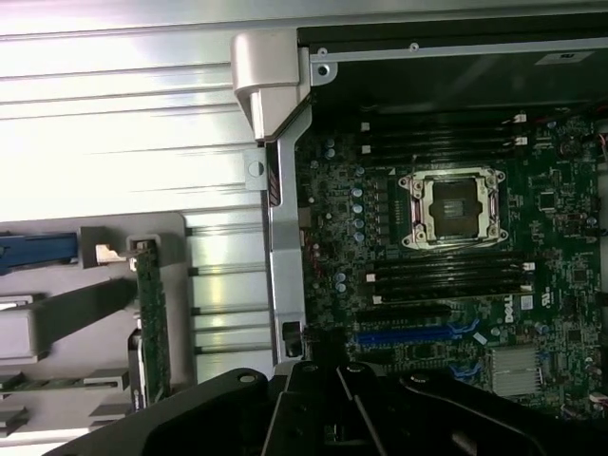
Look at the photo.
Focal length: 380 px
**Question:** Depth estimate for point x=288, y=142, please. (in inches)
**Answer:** 8.5 in.

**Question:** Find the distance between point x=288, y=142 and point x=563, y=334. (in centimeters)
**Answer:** 33.4 cm.

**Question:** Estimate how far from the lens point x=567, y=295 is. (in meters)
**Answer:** 0.357 m.

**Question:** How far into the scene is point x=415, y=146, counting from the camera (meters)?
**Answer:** 0.349 m.

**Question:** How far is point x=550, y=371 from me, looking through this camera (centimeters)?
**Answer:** 36.0 cm.

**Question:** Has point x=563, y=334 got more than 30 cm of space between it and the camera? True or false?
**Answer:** True.

